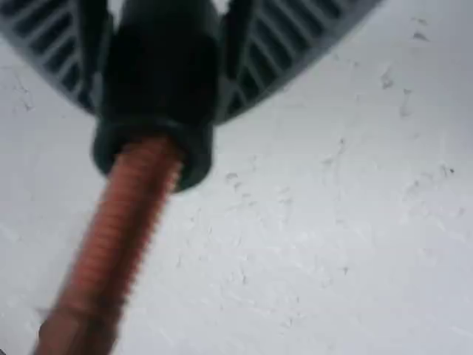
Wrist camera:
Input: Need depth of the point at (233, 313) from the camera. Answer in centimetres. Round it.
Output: About 21 cm from the camera.
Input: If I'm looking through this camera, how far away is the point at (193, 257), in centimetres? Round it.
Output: Estimated at 22 cm.
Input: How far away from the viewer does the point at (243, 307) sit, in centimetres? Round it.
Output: Roughly 21 cm from the viewpoint.
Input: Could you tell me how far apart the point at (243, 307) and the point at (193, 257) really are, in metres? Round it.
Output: approx 0.04 m
